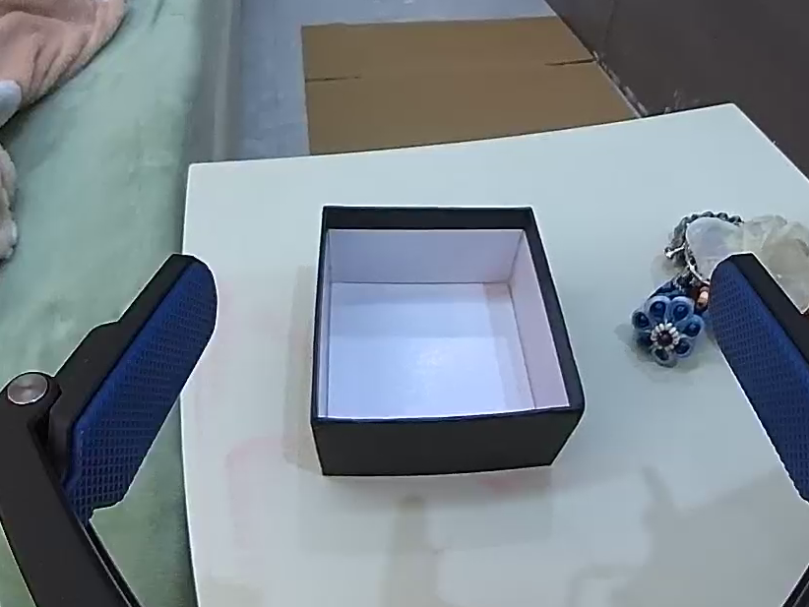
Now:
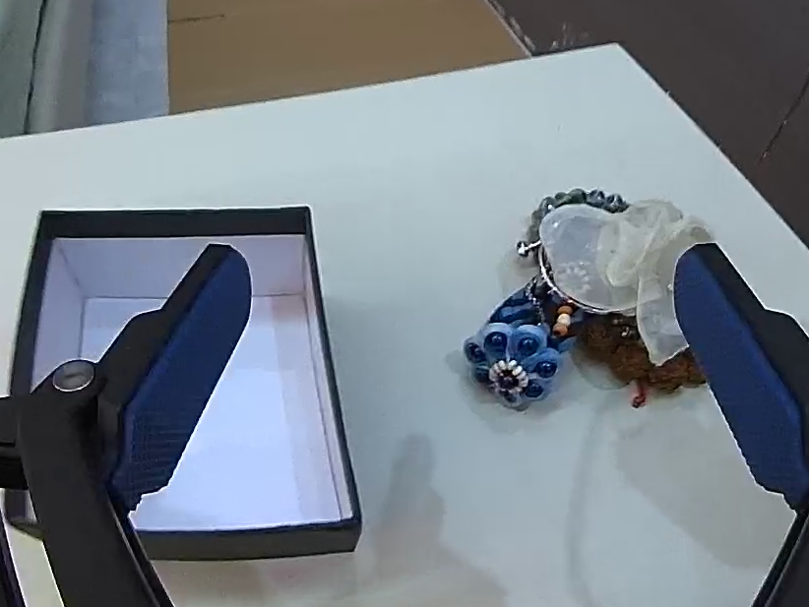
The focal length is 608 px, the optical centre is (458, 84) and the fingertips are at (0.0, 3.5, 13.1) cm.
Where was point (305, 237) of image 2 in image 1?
[525, 231]
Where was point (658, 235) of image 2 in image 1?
[771, 237]
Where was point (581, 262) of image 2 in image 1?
[716, 256]
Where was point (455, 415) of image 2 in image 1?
[622, 370]
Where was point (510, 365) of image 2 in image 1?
[667, 326]
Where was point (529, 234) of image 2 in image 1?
[674, 242]
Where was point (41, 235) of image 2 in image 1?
[323, 226]
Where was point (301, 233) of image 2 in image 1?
[521, 228]
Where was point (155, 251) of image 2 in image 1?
[406, 241]
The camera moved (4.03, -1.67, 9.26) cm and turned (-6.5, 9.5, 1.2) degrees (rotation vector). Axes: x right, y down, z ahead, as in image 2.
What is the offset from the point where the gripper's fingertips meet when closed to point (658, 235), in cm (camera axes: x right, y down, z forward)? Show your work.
In image 1: (771, 237)
Lens distortion: too large to triangulate
Depth ~ 22.4 cm
Right of the camera ~ 7.8 cm
Down from the camera ~ 5.9 cm
Offset = (right, down, depth) - fingertips = (7.8, 5.9, 22.4) - (0.0, 3.5, 13.1) = (7.8, 2.4, 9.3) cm
Would the fingertips close on that exact spot? no
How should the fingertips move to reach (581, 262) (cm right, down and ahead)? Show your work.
In image 1: (716, 256)
Lens distortion: too large to triangulate
Depth ~ 23.6 cm
Right of the camera ~ 5.0 cm
Down from the camera ~ 7.2 cm
Offset = (right, down, depth) - fingertips = (5.0, 7.2, 23.6) - (0.0, 3.5, 13.1) = (5.0, 3.7, 10.5) cm
Would the fingertips close on that exact spot? no
